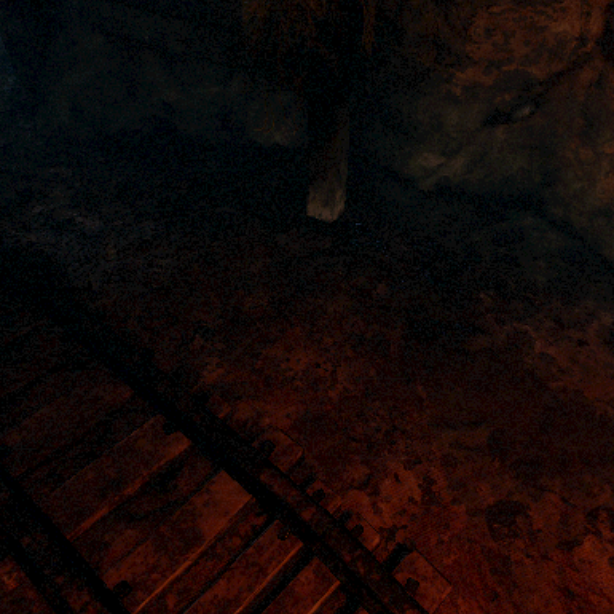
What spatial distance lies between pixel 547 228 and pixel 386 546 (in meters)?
2.77

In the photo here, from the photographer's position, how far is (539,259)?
356 cm

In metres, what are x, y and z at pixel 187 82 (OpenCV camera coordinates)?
(-0.95, -1.87, 4.37)

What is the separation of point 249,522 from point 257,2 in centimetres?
277

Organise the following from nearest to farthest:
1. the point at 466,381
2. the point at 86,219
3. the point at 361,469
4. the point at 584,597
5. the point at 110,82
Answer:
the point at 584,597
the point at 361,469
the point at 466,381
the point at 86,219
the point at 110,82

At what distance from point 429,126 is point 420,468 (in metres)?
2.58

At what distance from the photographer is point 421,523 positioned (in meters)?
2.28

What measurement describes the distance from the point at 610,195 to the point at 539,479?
2.16 metres

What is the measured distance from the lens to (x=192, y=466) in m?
2.42

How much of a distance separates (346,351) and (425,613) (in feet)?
4.53

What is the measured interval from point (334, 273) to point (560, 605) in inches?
82.9

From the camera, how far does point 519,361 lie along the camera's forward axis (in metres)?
2.94

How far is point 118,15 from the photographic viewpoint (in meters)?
3.96

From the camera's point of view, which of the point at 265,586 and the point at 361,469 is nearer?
the point at 265,586

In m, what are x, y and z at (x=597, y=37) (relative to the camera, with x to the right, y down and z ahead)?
(1.81, -1.68, 2.92)

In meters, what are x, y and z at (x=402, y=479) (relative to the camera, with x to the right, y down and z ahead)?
(0.47, 0.82, 2.42)

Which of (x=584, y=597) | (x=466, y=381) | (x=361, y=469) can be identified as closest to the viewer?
(x=584, y=597)

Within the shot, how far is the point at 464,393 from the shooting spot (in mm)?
2781

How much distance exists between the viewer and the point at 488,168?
3.94 meters

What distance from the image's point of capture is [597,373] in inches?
112

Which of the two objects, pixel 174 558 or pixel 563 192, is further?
pixel 563 192

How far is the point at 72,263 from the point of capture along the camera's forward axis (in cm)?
333

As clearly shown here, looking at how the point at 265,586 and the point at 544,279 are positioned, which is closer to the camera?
the point at 265,586
